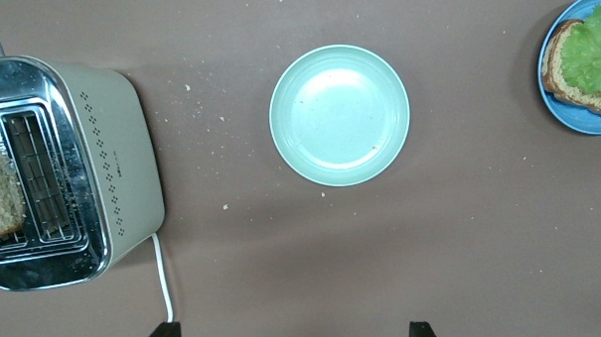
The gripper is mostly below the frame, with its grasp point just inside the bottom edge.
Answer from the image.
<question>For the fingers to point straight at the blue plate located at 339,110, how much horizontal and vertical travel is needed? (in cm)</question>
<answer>3.6 right, 13.5 up</answer>
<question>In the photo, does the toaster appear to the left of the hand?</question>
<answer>Yes.</answer>
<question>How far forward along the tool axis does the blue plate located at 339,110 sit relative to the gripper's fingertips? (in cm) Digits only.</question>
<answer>40.8</answer>
